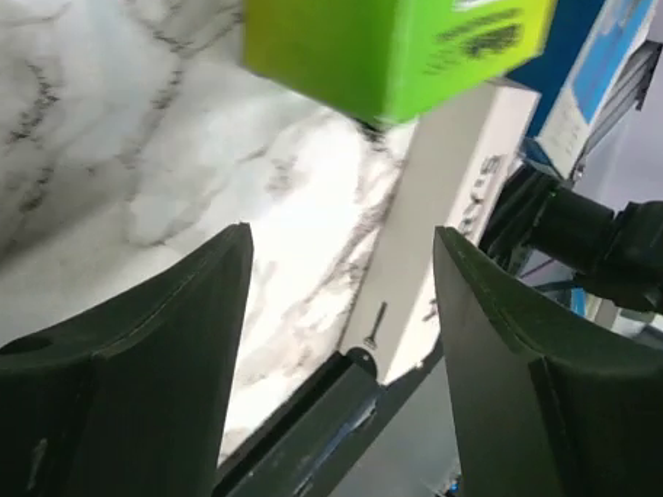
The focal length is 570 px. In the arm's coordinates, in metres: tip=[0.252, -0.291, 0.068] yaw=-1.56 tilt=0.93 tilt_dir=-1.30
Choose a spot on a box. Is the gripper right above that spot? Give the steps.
Box: at (467, 143)
Going straight down, the gripper lands at: (206, 160)
Gap right in the image: about 0.117 m
Gap up in the image: about -0.049 m, ignoring height (the point only appears above the landing spot because of the viewpoint)
Image right, in the arm's axes = (cos(yaw), sin(yaw)) = (cos(-1.56), sin(-1.56)) = (0.011, -1.000)
Image up, in the arm's axes = (-sin(yaw), cos(yaw)) = (1.000, 0.011)
Move = gap right * image right + gap up * image up = 0.117 * (0.011, -1.000) + (-0.049) * (1.000, 0.011) = (-0.048, -0.118) m
Target = tip + move = (0.252, -0.291) + (-0.048, -0.118) = (0.204, -0.409) m
Distance to move = sqrt((-0.048)^2 + (-0.118)^2) = 0.127 m
Lined up (within 0.02 m)? 0.127 >= 0.02, so no
